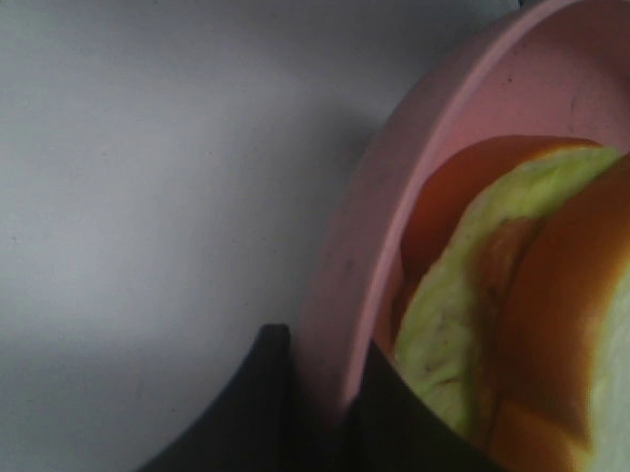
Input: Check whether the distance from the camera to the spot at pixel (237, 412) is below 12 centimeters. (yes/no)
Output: Yes.
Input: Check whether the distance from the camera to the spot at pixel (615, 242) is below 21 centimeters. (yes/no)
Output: Yes.
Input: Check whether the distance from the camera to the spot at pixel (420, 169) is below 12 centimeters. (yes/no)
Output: Yes.
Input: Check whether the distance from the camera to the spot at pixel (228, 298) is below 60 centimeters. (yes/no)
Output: Yes.
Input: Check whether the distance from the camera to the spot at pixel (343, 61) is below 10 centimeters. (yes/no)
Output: No.
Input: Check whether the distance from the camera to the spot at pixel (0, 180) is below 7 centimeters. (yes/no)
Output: No.
